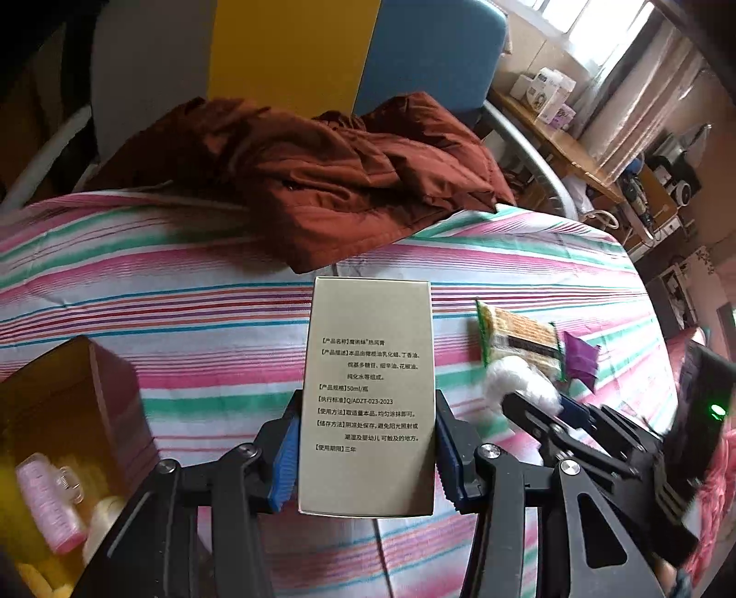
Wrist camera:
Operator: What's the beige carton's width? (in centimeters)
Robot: approximately 5.0 cm
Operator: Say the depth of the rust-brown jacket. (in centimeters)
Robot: approximately 18.5 cm
